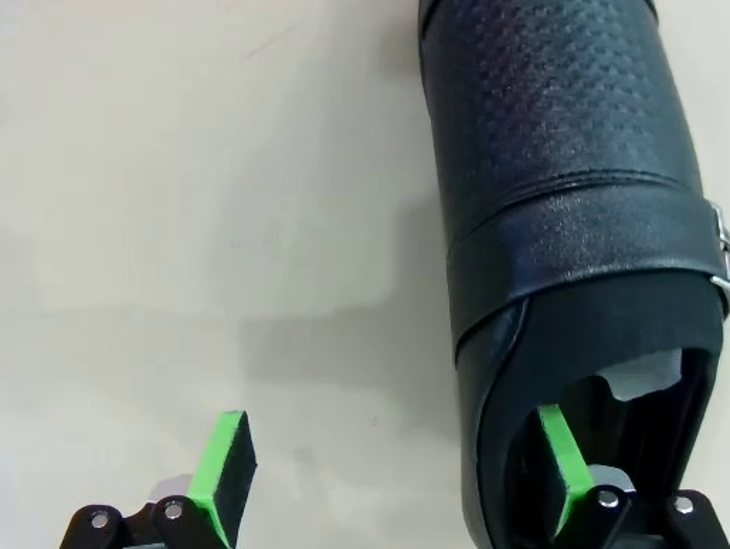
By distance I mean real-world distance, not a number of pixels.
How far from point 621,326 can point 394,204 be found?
0.106m

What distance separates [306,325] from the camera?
0.200 meters

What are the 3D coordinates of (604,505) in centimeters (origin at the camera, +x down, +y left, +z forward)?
(4.5, -4.6, 8.5)

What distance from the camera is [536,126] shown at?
114 mm

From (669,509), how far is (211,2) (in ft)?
0.682

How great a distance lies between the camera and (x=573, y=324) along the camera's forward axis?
0.325 ft

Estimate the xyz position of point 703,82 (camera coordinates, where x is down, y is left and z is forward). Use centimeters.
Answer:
(-7.9, -13.8, 16.8)

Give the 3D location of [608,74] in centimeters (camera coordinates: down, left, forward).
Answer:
(-5.0, -6.1, 11.3)

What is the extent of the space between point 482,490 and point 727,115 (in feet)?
0.591

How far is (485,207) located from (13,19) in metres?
0.214

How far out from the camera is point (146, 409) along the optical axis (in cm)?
21.3

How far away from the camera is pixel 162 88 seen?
0.177 meters

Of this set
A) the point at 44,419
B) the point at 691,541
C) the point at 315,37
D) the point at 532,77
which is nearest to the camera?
the point at 691,541

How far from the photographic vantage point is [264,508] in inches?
8.87

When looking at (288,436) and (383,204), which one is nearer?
(383,204)

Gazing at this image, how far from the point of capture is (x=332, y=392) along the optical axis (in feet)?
0.679

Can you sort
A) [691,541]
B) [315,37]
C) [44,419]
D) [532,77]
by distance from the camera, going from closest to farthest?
[691,541], [532,77], [315,37], [44,419]

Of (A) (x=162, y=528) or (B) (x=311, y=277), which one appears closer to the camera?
(A) (x=162, y=528)

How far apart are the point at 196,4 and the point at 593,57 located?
0.141 meters

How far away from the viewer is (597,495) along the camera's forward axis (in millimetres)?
89

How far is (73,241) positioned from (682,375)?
0.742 ft

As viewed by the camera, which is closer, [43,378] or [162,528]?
[162,528]

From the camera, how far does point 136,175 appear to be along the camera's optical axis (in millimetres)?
186
